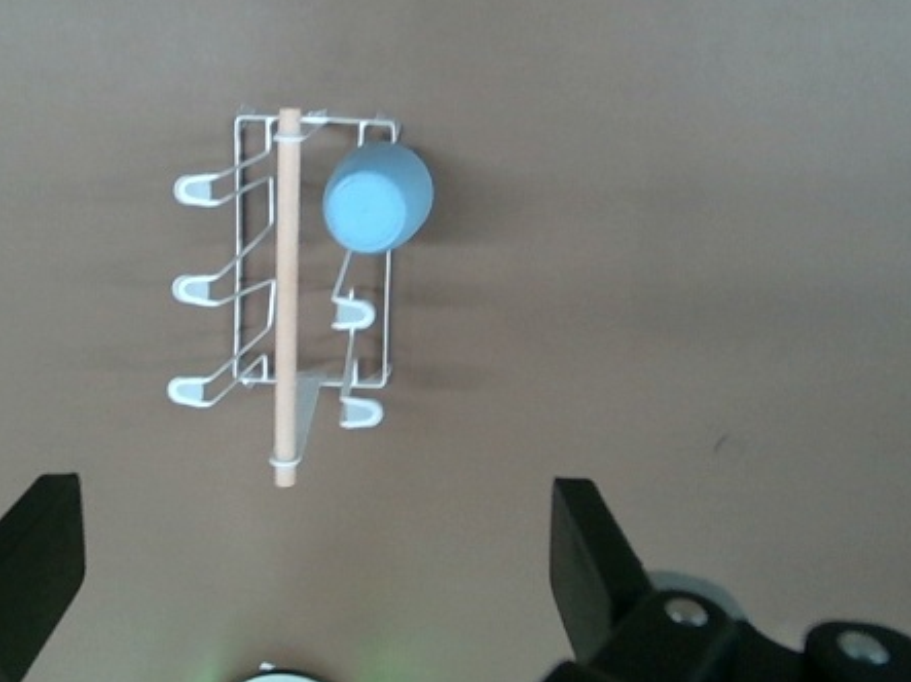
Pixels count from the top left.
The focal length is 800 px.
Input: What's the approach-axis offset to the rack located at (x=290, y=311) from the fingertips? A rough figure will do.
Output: 14 inches
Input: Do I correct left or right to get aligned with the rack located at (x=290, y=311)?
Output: left
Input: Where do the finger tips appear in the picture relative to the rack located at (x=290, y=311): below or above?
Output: below
